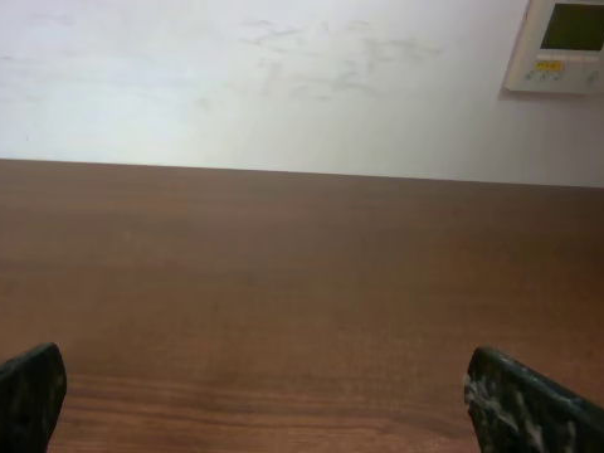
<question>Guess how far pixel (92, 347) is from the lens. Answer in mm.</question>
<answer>300 millimeters.</answer>
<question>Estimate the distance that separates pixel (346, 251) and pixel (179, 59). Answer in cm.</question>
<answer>33.8 centimeters.</answer>
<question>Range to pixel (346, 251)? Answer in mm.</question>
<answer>451 millimeters.</answer>
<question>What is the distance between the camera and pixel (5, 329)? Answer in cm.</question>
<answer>30.5 centimeters.</answer>
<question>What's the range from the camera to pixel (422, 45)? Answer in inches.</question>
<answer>21.6 inches.</answer>
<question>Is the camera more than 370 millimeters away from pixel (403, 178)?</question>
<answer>Yes.</answer>
